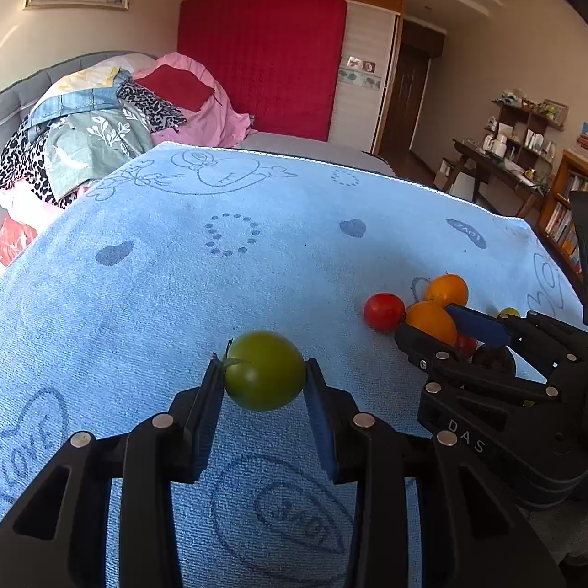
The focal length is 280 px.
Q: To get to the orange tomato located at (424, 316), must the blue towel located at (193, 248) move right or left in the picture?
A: right
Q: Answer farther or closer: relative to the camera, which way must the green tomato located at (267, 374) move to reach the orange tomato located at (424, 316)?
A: farther
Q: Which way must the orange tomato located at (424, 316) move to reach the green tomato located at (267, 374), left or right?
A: left
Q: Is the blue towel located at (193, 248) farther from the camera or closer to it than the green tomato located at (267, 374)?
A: farther
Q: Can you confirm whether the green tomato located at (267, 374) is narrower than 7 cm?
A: Yes
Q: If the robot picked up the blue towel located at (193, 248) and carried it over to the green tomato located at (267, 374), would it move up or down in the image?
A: down
